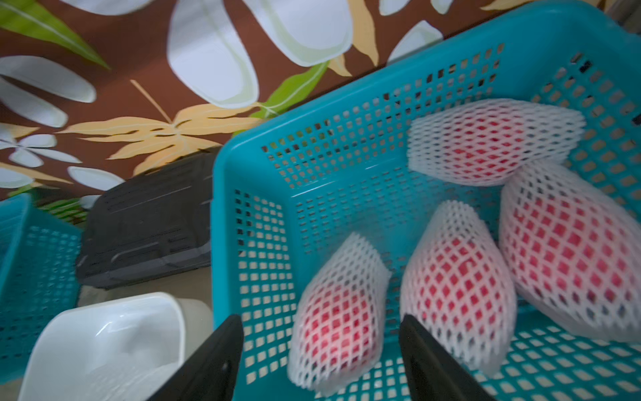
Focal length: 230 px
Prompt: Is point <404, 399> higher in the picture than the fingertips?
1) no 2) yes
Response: 1

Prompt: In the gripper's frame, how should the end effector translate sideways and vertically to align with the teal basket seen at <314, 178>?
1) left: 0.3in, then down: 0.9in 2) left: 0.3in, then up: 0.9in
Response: 1

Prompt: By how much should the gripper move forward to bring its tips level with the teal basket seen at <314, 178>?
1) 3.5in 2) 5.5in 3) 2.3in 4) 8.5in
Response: 4

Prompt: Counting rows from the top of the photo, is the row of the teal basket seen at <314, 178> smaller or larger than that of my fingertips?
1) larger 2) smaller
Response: 2

